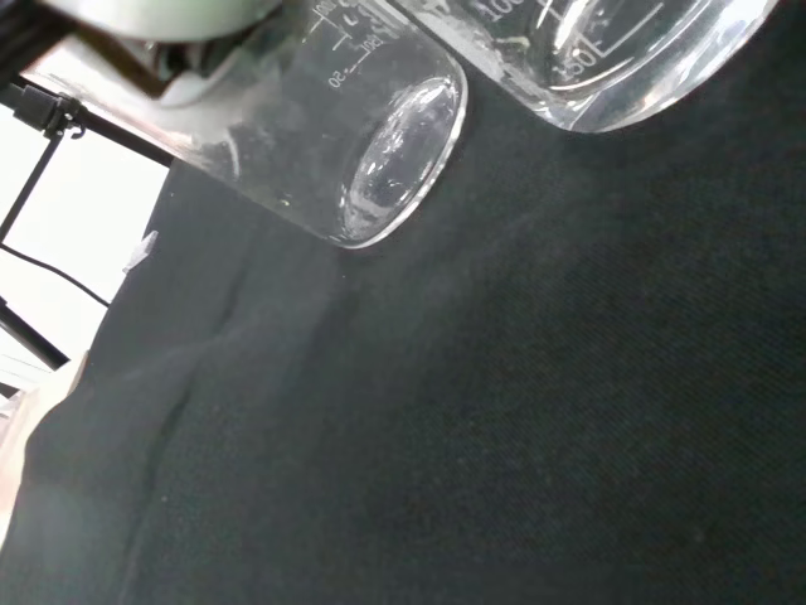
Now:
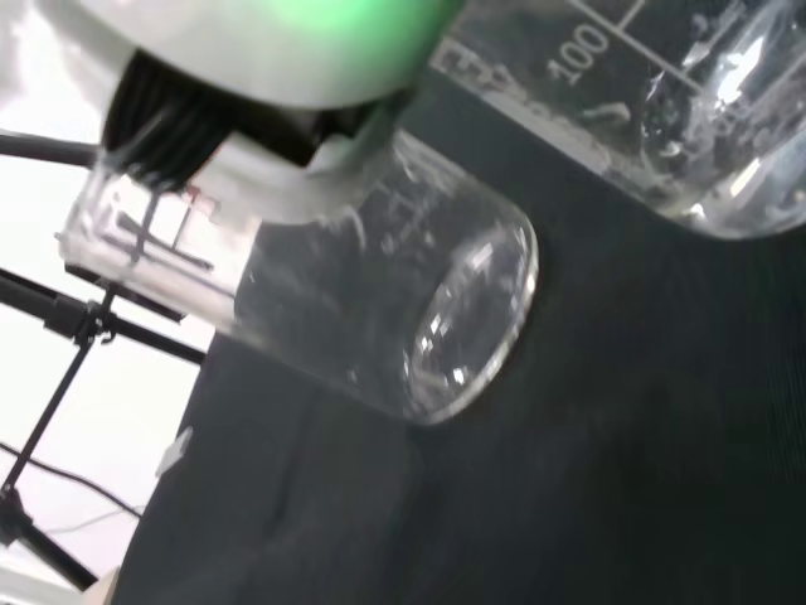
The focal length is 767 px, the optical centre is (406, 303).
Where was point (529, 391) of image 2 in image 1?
[437, 227]
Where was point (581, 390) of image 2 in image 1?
[475, 230]
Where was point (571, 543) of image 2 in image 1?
[442, 351]
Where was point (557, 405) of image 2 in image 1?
[455, 241]
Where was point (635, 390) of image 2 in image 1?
[513, 234]
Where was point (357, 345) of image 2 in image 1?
[296, 171]
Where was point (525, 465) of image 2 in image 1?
[423, 288]
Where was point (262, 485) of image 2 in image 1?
[215, 288]
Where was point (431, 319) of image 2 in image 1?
[369, 156]
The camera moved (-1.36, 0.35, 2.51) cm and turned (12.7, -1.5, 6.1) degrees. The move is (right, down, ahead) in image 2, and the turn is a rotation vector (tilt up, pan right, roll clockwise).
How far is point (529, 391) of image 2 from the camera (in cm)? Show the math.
Same point in image 1: (437, 227)
Lens distortion: small
With the camera's turn undone = (437, 227) rotated by (-12.7, 1.5, -6.1) degrees = (458, 393)
Shift in x = 458 - 529 = -71 px
Pixels from centre = 458 - 406 = 52 px
Depth = (focal length * move right - pixels from centre * move ahead) / shift = (767 * (-1.36) - 52 * 2.51) / (-71) = (-1043.12 - 130.52) / (-71) = -1173.64 / (-71) = 16.5 cm
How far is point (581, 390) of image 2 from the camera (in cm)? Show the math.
Same point in image 1: (475, 230)
Lens distortion: small
With the camera's turn undone = (475, 230) rotated by (-12.7, 1.5, -6.1) degrees = (496, 392)
Shift in x = 496 - 581 = -85 px
Pixels from centre = 496 - 406 = 90 px
Depth = (focal length * move right - pixels from centre * move ahead) / shift = (767 * (-1.36) - 90 * 2.51) / (-85) = (-1043.12 - 225.9) / (-85) = -1269.02 / (-85) = 14.9 cm
